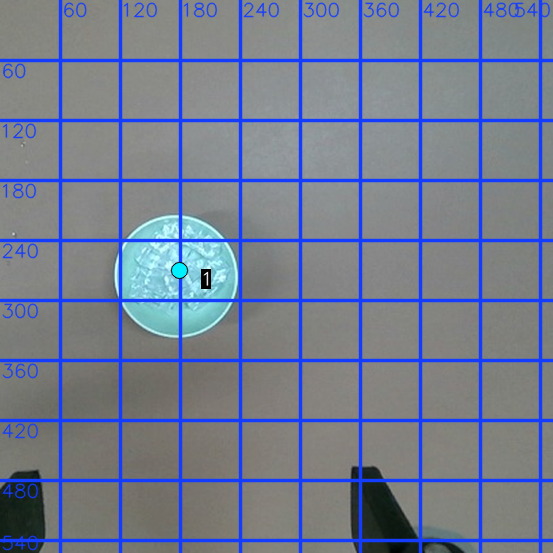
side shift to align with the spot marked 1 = 1.7 inches to the left
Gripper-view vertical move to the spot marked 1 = up
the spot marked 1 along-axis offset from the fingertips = 17.1 inches
